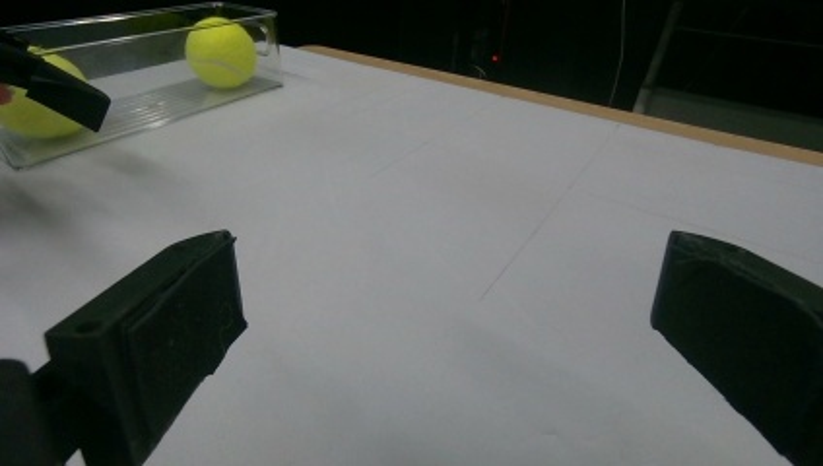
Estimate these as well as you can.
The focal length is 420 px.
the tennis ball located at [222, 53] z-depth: 38.2 cm
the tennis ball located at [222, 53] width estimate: 6.4 cm
